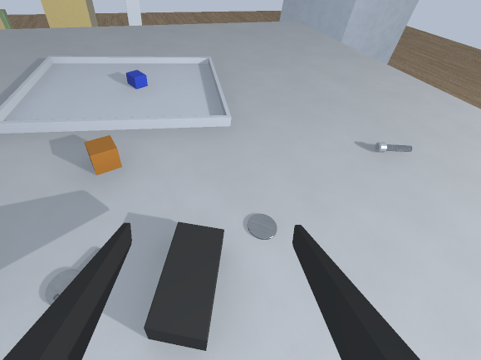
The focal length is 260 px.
How far is the block at 187,288 from the end of the gripper fingers? Roughly is fine. Looks like 49mm.
What would it take, sideways and vertically, for the arm to point at the key? Roughly is fine. Move 104mm to the left and 55mm down to align with the key.
How far laterally do the gripper fingers have to travel to be aligned with the coin? Roughly is fine. From here, 43mm to the right.
Estimate the left/right move needed to align the gripper with the tray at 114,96. Roughly is fine. Estimate: 145mm to the left.
